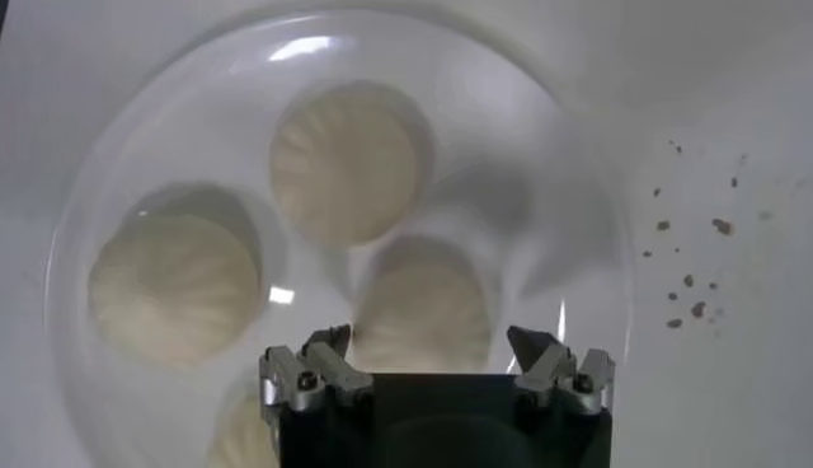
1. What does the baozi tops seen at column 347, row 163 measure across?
84 mm
